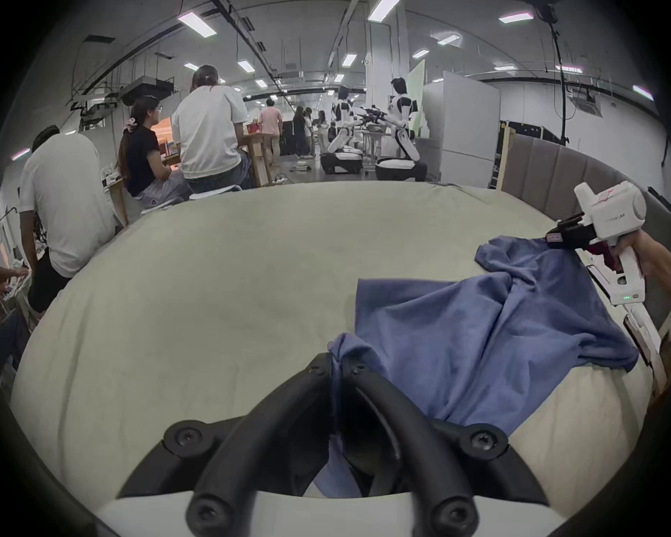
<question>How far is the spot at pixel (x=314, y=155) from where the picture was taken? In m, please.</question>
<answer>5.24 meters</answer>
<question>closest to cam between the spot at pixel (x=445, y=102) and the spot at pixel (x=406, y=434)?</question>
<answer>the spot at pixel (x=406, y=434)</answer>
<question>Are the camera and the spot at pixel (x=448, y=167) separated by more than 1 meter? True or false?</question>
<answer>true</answer>
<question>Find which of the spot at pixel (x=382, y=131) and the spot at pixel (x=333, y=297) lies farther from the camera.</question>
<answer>the spot at pixel (x=382, y=131)</answer>
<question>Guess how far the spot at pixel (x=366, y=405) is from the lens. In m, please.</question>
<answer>0.07 meters</answer>
